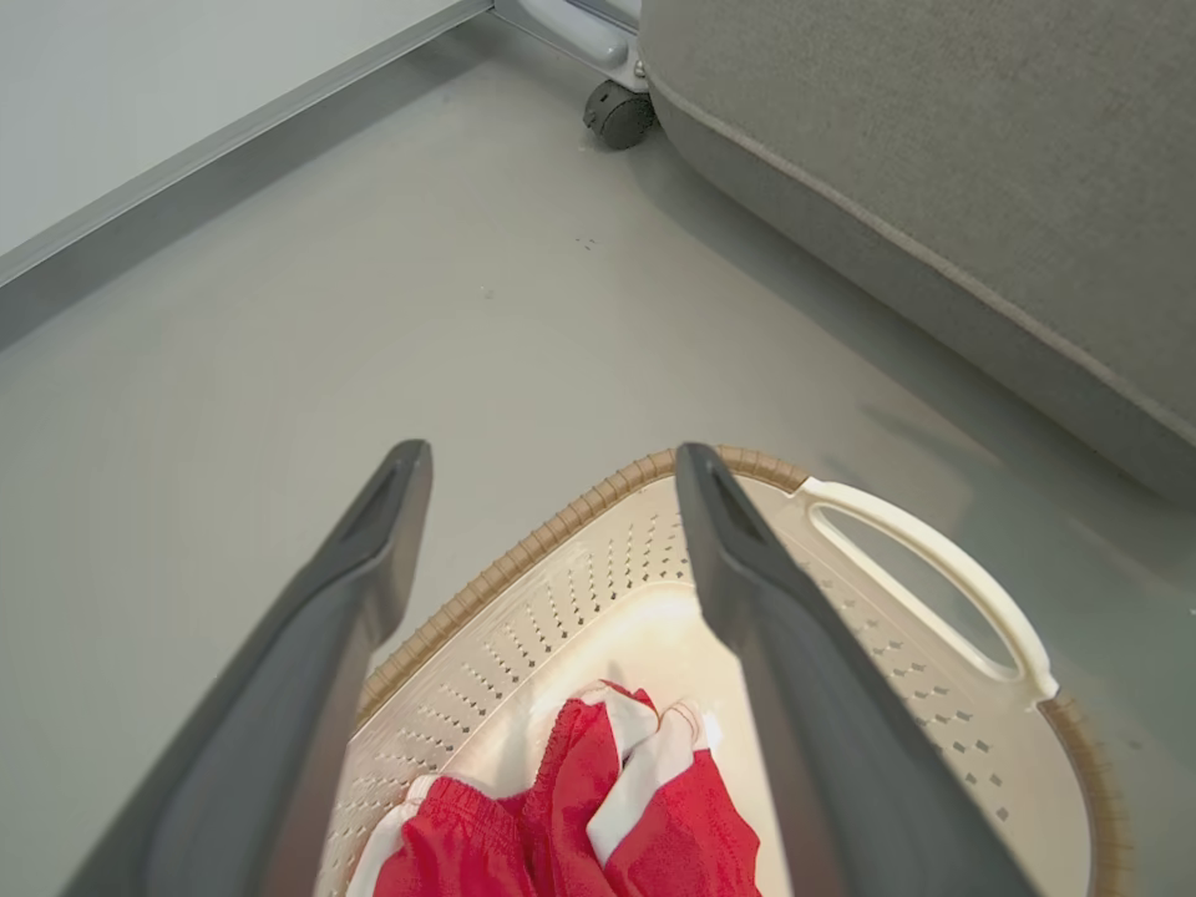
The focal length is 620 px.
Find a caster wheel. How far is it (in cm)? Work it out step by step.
Position in the image: (618, 112)
Opposite edges: (584, 106), (649, 128)
Apparent span = √((649 - 584)² + (128 - 106)²) = 69 px
Actual span ≈ 6.2 cm
Depth = focal length · actual span / apparent span = 620 · 6.2 / 69 = 55.7 cm
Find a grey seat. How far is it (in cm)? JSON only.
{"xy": [986, 163], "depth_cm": 29.7}
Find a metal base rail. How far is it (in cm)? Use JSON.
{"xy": [42, 248], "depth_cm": 44.9}
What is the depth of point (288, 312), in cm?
48.0
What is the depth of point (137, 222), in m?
0.522
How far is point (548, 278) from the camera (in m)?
0.494
